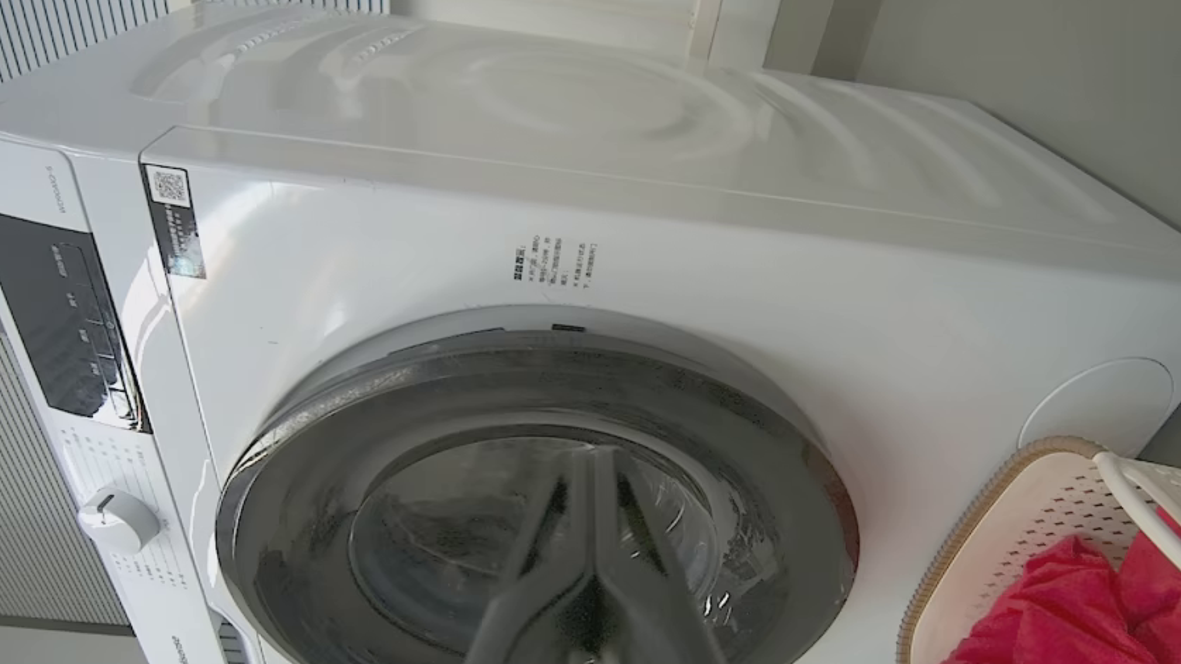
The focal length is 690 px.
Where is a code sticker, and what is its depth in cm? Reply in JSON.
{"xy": [171, 222], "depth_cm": 40.8}
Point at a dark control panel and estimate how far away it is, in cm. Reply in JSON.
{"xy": [59, 330], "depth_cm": 45.9}
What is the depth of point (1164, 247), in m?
0.482
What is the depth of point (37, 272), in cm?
43.3
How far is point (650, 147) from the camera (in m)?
0.503
